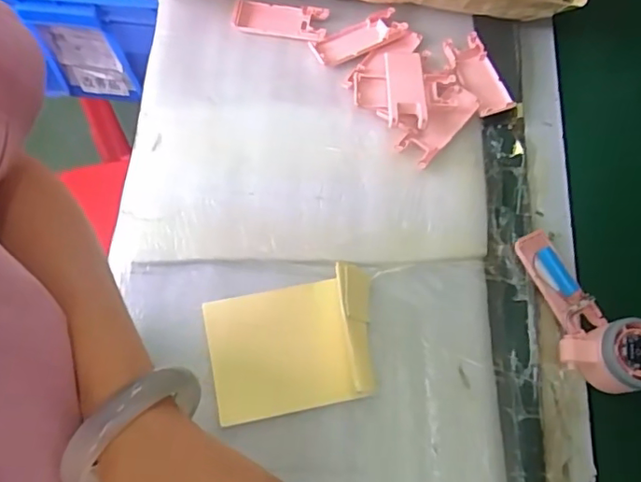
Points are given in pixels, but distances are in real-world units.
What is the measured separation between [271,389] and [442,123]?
1.024 ft

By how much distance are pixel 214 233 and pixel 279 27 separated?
258 millimetres

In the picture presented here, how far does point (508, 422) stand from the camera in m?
0.482

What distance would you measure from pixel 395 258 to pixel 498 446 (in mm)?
188

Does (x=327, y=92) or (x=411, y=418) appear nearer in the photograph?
(x=411, y=418)

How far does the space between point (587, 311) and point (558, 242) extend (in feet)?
0.259

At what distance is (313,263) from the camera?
20.78 inches

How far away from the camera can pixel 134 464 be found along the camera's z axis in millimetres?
228

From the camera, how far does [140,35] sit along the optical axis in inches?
30.46

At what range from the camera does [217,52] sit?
0.615 m

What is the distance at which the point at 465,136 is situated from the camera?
575 mm

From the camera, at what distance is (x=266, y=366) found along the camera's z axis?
488 mm

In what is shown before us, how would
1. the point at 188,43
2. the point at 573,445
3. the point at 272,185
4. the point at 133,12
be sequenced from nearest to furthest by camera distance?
the point at 573,445
the point at 272,185
the point at 188,43
the point at 133,12

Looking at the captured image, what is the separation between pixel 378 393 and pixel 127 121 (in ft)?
3.425

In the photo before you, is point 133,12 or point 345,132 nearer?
point 345,132

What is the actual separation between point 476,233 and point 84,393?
1.276ft

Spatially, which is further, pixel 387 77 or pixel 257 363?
pixel 387 77

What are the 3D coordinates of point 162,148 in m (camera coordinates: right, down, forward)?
(-0.159, -0.093, 0.565)

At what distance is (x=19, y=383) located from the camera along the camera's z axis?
0.766 ft

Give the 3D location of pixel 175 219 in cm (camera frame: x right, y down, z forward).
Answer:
(-13.8, -2.1, 53.7)

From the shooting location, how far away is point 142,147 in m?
0.568

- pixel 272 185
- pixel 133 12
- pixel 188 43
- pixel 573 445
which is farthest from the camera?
pixel 133 12

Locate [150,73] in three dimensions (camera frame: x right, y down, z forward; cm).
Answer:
(-18.2, -18.0, 60.3)
